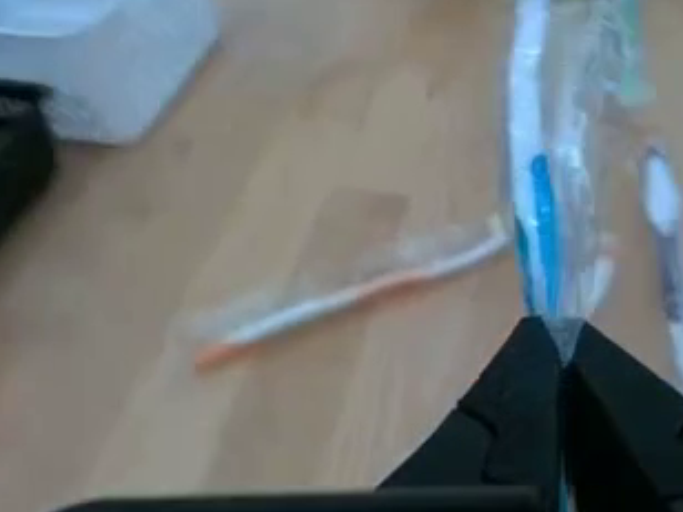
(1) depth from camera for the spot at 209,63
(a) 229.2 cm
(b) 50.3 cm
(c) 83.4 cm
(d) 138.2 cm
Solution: (b)
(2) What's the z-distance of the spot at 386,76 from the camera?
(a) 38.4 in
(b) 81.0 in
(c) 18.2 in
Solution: (c)
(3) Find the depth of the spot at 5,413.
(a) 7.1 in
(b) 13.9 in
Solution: (b)
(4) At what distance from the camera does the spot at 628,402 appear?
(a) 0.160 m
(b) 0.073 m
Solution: (b)
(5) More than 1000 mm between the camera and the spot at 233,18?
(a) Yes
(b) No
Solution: (b)
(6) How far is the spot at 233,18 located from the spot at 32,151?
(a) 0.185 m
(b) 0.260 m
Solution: (a)
